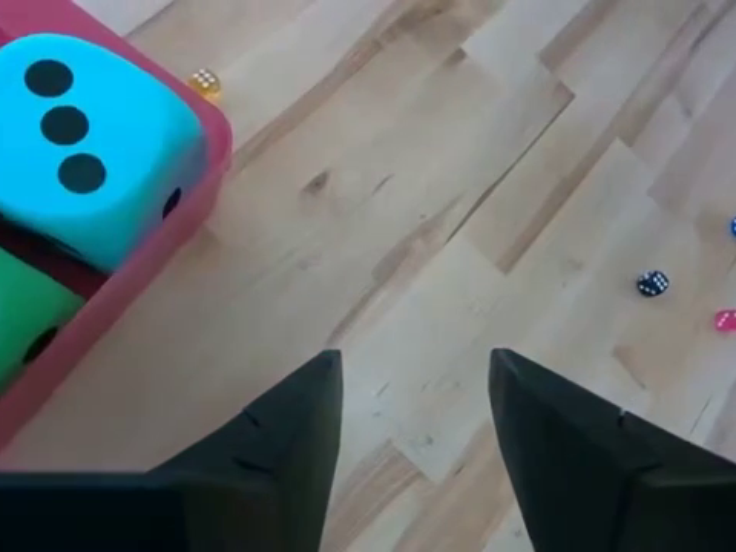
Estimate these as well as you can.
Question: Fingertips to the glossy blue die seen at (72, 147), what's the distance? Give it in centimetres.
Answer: Close to 16.9 cm.

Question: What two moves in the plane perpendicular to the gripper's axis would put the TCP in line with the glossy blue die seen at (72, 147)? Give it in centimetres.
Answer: You'd move 12.9 cm to the left and 3.8 cm up.

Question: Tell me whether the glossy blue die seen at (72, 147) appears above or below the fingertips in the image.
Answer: In the image, the glossy blue die seen at (72, 147) is above the fingertips.

